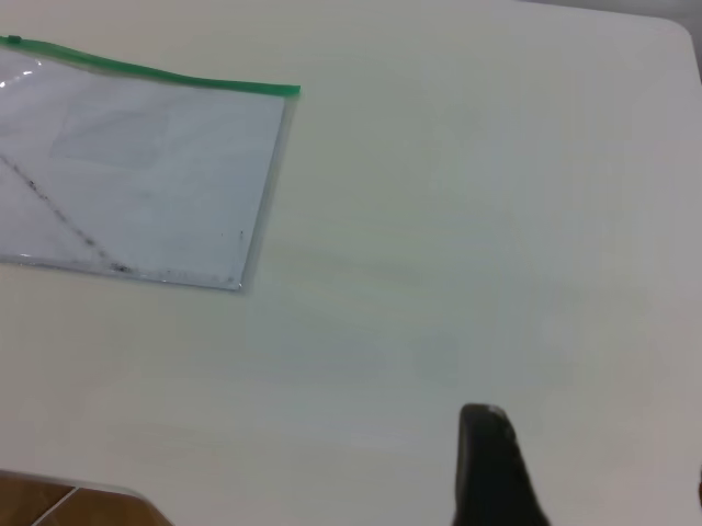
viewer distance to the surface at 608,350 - 518 millimeters
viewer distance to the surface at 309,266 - 552 millimeters
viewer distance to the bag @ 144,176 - 598 millimeters
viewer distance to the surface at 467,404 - 490 millimeters
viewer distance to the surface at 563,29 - 721 millimeters
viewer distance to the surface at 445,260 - 559 millimeters
